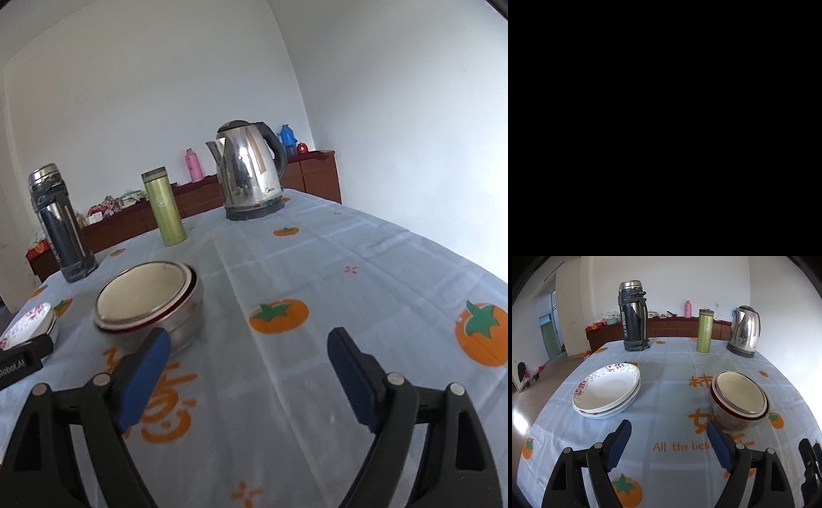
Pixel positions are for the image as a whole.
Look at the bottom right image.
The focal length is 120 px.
Operator: The nested bowls @ x=739, y=398 — depth?
a) 80.5 cm
b) 166.2 cm
c) 39.0 cm
d) 18.9 cm
Robot: d
Operator: For this image, determine the depth of the spot at pixel x=725, y=307.
a) 91.5 cm
b) 45.1 cm
c) 185.6 cm
d) 22.2 cm
Robot: c
Operator: what is distance of the counter @ x=667, y=364 to the camera
a) 27.9 cm
b) 39.5 cm
Robot: b
Operator: What's the camera's distance to the black flask @ x=633, y=316?
a) 104.3 cm
b) 25.8 cm
c) 65.5 cm
d) 41.1 cm
Robot: d
Operator: Quick one: the spot at pixel x=682, y=345 or the spot at pixel x=672, y=417, which is farther out from the camera?
a) the spot at pixel x=682, y=345
b) the spot at pixel x=672, y=417
Robot: a
Operator: Of the spot at pixel x=623, y=355 and the spot at pixel x=699, y=382, which has the smaller depth?
a) the spot at pixel x=623, y=355
b) the spot at pixel x=699, y=382
Robot: b
Operator: How much distance separates the camera from the spot at pixel x=605, y=449?
a) 6.7 cm
b) 13.4 cm
Robot: a
Operator: Report the point-to-point distance between the black flask @ x=633, y=316 and the nested bowls @ x=739, y=398.
a) 11.6 cm
b) 23.5 cm
c) 47.6 cm
Robot: c
